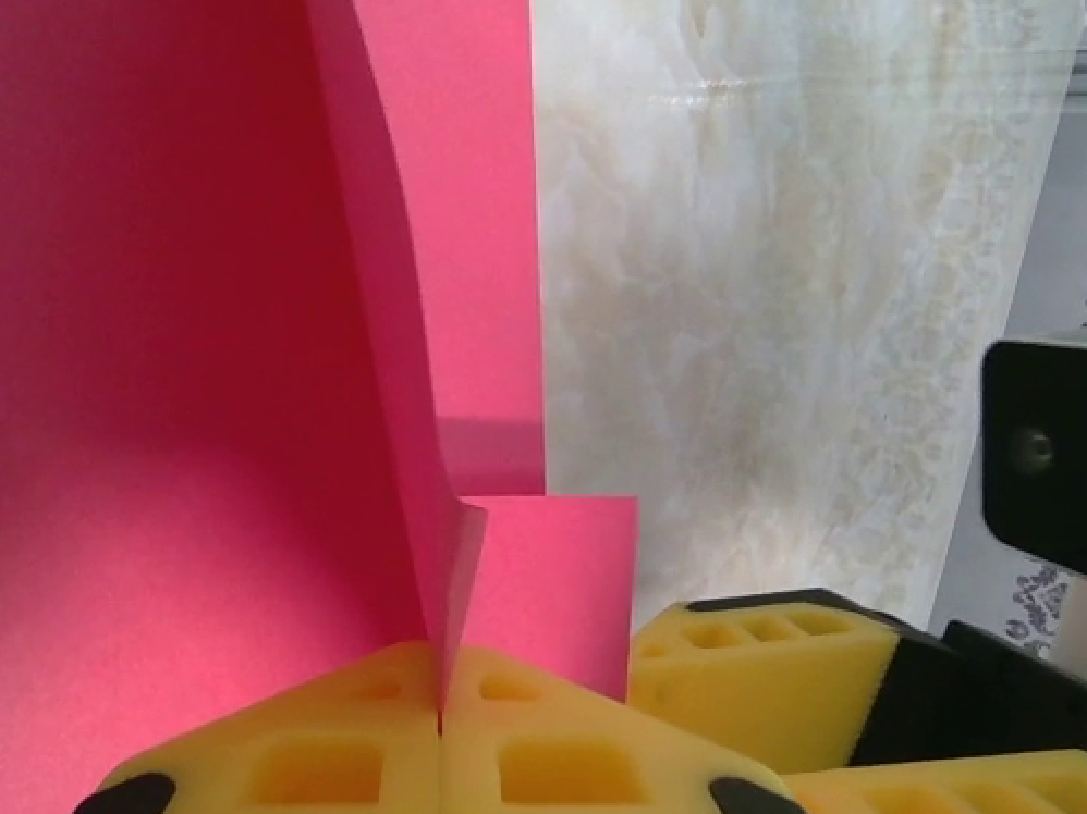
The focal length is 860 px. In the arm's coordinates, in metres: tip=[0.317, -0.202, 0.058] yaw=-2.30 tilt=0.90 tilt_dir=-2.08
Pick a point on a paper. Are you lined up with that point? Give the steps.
Paper: pixel (147, 392)
Where the gripper would land if lowered straight down: (213, 569)
Error right in the image: about -0.007 m
Error up in the image: about 0.027 m
Image right, in the arm's axes = (cos(yaw), sin(yaw)) = (cos(-2.30), sin(-2.30)) = (-0.666, -0.746)
Image up, in the arm's axes = (-sin(yaw), cos(yaw)) = (0.746, -0.666)
Move = error right * image right + error up * image up = -0.007 * (-0.666, -0.746) + 0.027 * (0.746, -0.666) = (0.025, -0.013) m
Target = tip + move = (0.317, -0.202) + (0.025, -0.013) = (0.342, -0.215) m
Distance to move = sqrt(0.025^2 + (-0.013)^2) = 0.028 m
Lined up (within 0.02 m)? 0.028 >= 0.02, so no
